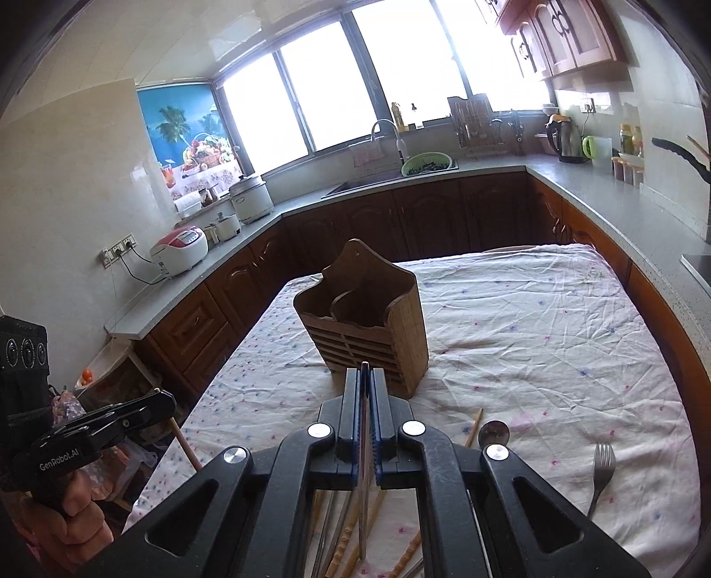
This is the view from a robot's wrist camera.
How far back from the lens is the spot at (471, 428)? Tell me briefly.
I'd estimate 26.9 centimeters.
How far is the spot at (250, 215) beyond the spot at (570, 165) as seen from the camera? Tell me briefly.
Approximately 79.8 centimeters.
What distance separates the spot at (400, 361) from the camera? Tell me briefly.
Roughly 29.8 centimeters from the viewpoint.
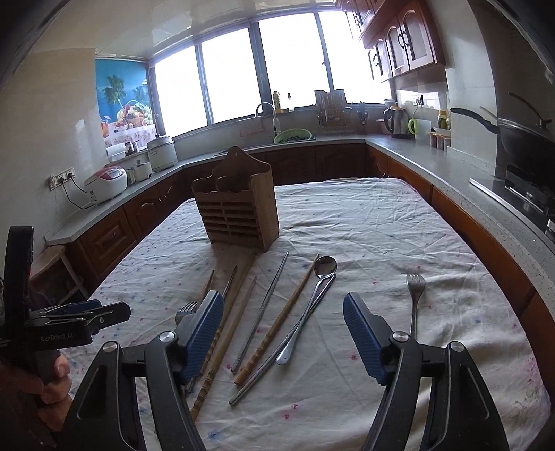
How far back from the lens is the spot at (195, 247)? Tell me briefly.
I'd estimate 44.0 centimeters.
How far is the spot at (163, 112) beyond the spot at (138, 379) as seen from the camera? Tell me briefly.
Approximately 181.0 centimeters.
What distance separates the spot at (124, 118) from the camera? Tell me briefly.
Roughly 148.1 centimeters from the viewpoint.
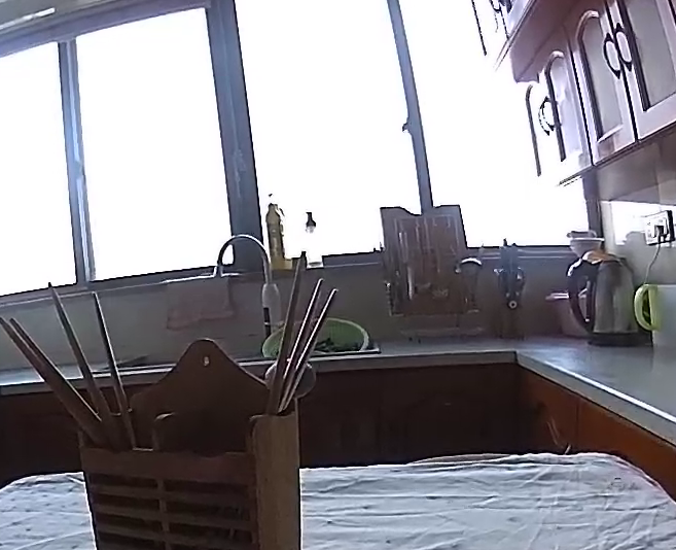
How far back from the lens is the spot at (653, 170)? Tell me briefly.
I'd estimate 160.4 centimeters.
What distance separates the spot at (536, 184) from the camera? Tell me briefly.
Roughly 217.7 centimeters from the viewpoint.
